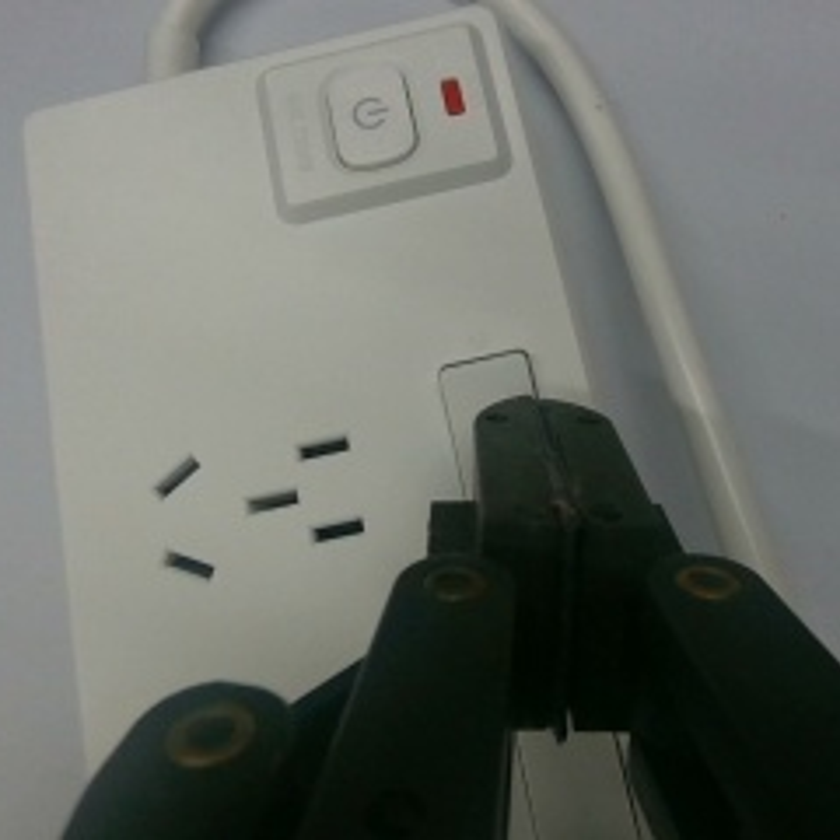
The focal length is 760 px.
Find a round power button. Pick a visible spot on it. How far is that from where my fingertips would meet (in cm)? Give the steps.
Where the fingertips would meet: at (527, 477), depth ≈ 11.2 cm
Round power button: at (365, 117), depth ≈ 12.2 cm
Forward = object depth - fingertip depth = 12.2 - 11.2 = 1.0 cm
Right of the fingertips ≈ -2.5 cm
Down from the fingertips ≈ -5.7 cm
Total distance = √(forward² + right² + down²) = √(1.0² + (-2.5)² + (-5.7)²) = 6.3 cm
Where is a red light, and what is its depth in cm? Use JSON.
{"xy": [456, 103], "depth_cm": 12.2}
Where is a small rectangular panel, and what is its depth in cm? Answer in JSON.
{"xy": [491, 390], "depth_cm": 11.4}
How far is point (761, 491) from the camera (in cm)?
13.2
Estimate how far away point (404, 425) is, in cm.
11.5
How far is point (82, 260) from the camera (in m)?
0.125
